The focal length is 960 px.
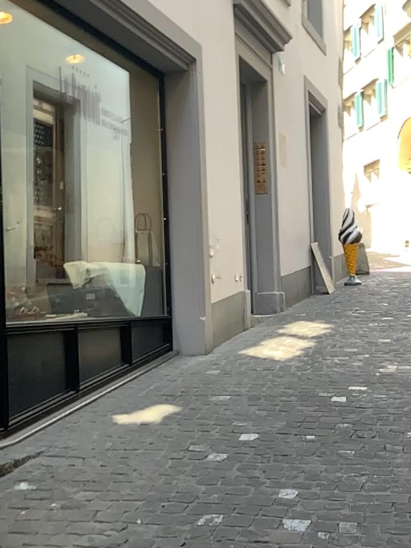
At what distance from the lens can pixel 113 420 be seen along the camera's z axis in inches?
193

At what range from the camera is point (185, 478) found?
392 cm

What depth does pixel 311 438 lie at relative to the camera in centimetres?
442

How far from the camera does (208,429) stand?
466cm

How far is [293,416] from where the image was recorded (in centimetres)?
484
